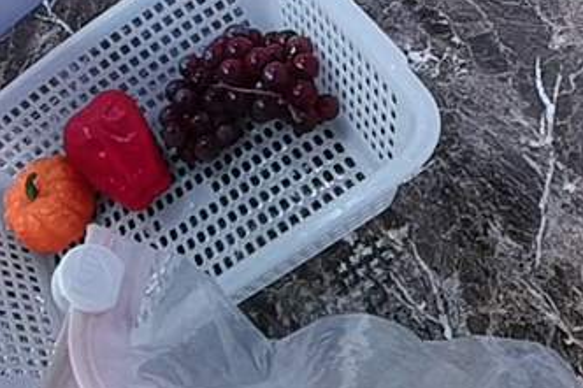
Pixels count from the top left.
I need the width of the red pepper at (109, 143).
0.061 m.
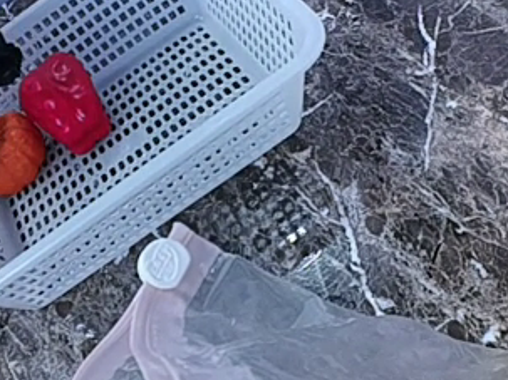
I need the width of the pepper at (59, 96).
0.060 m.
